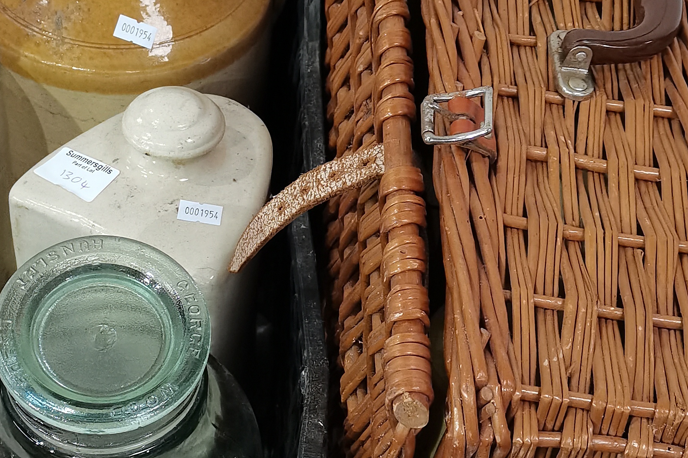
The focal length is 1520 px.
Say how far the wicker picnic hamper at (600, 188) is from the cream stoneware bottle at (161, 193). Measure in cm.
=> 25.9
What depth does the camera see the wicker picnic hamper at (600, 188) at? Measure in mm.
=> 847
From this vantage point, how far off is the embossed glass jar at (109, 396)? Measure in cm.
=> 79.6
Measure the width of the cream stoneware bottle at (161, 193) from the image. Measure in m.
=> 0.131
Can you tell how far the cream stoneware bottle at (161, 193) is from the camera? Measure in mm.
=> 918
